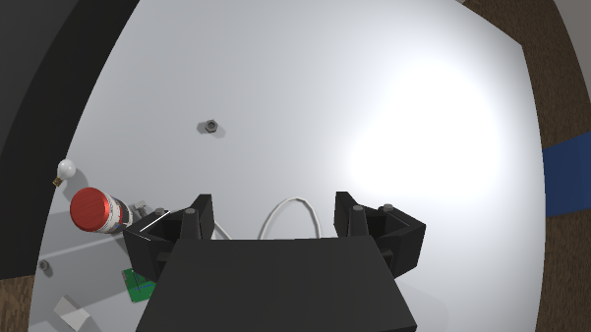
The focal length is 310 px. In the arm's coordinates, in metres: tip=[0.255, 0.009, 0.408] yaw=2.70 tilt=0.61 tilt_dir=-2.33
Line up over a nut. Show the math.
Nut: pixel (213, 123)
Where the gripper would land, going straight down: (228, 229)
Gap right in the picture ≈ -0.028 m
Gap up in the picture ≈ 0.173 m
Picture right, in the arm's axes = (cos(yaw), sin(yaw)) = (cos(2.70), sin(2.70)) = (-0.904, 0.427)
Picture up, in the arm's axes = (-sin(yaw), cos(yaw)) = (-0.427, -0.904)
Move = gap right × picture right + gap up × picture up = -0.028 × (-0.904, 0.427) + 0.173 × (-0.427, -0.904) = (-0.049, -0.168) m
Goal = tip + move = (0.255, 0.009) + (-0.049, -0.168) = (0.206, -0.159) m
Distance to move = √((-0.049)² + (-0.168)²) = 0.175 m
Lined up before moving (within 0.02 m)? 0.175 ≥ 0.02, so no
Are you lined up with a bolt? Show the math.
Bolt: pixel (141, 208)
Where the gripper would land, going straight down: (228, 229)
Gap right in the picture ≈ -0.137 m
Gap up in the picture ≈ 0.027 m
Picture right, in the arm's axes = (cos(yaw), sin(yaw)) = (cos(2.70), sin(2.70)) = (-0.904, 0.427)
Picture up, in the arm's axes = (-sin(yaw), cos(yaw)) = (-0.427, -0.904)
Move = gap right × picture right + gap up × picture up = -0.137 × (-0.904, 0.427) + 0.027 × (-0.427, -0.904) = (0.112, -0.083) m
Goal = tip + move = (0.255, 0.009) + (0.112, -0.083) = (0.367, -0.074) m
Distance to move = √(0.112² + (-0.083)²) = 0.139 m
Lined up (within 0.02 m)? 0.139 ≥ 0.02, so no
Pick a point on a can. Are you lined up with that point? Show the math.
Can: pixel (99, 212)
Where the gripper would land, going straight down: (228, 229)
Gap right in the picture ≈ -0.162 m
Gap up in the picture ≈ 0.008 m
Picture right, in the arm's axes = (cos(yaw), sin(yaw)) = (cos(2.70), sin(2.70)) = (-0.904, 0.427)
Picture up, in the arm's axes = (-sin(yaw), cos(yaw)) = (-0.427, -0.904)
Move = gap right × picture right + gap up × picture up = -0.162 × (-0.904, 0.427) + 0.008 × (-0.427, -0.904) = (0.143, -0.076) m
Goal = tip + move = (0.255, 0.009) + (0.143, -0.076) = (0.398, -0.067) m
Distance to move = √(0.143² + (-0.076)²) = 0.162 m
Lined up (within 0.02 m)? 0.162 ≥ 0.02, so no
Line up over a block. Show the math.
Block: pixel (72, 312)
Where the gripper would land, going straight down: (228, 229)
Gap right in the picture ≈ -0.251 m
Gap up in the picture ≈ -0.146 m
Picture right, in the arm's axes = (cos(yaw), sin(yaw)) = (cos(2.70), sin(2.70)) = (-0.904, 0.427)
Picture up, in the arm's axes = (-sin(yaw), cos(yaw)) = (-0.427, -0.904)
Move = gap right × picture right + gap up × picture up = -0.251 × (-0.904, 0.427) + (-0.146) × (-0.427, -0.904) = (0.289, 0.025) m
Goal = tip + move = (0.255, 0.009) + (0.289, 0.025) = (0.544, 0.034) m
Distance to move = √(0.289² + 0.025²) = 0.290 m
Lined up before moving (within 0.02 m)? 0.290 ≥ 0.02, so no
